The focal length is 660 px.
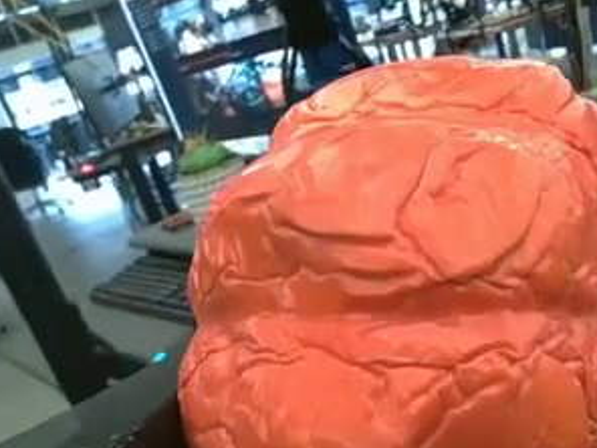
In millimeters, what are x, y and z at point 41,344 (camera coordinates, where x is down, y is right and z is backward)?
(116, -244, -668)

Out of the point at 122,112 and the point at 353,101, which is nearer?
the point at 353,101

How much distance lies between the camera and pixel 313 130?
0.295ft

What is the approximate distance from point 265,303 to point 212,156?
121.0 cm

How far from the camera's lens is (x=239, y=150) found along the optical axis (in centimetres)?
135.5

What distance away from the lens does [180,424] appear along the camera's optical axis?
8.1 centimetres

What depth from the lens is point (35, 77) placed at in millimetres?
5192

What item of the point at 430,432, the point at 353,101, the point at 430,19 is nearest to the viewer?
the point at 430,432

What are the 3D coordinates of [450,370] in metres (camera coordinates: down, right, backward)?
(0.016, 0.016, -0.069)

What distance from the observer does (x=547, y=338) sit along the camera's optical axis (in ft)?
0.231

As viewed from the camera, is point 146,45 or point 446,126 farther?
point 146,45

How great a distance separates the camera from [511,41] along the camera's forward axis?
5230 mm

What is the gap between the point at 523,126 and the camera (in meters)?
0.085

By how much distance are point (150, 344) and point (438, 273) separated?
3.551ft

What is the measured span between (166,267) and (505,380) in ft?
4.278

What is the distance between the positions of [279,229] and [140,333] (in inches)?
44.49

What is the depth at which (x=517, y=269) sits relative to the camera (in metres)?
0.071

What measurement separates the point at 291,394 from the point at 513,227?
1.24 inches

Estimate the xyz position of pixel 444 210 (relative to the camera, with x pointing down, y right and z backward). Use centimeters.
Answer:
(-0.1, 1.7, -7.4)

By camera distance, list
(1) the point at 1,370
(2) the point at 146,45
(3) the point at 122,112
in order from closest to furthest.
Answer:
1. (2) the point at 146,45
2. (1) the point at 1,370
3. (3) the point at 122,112

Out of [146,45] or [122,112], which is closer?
[146,45]

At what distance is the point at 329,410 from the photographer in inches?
2.80
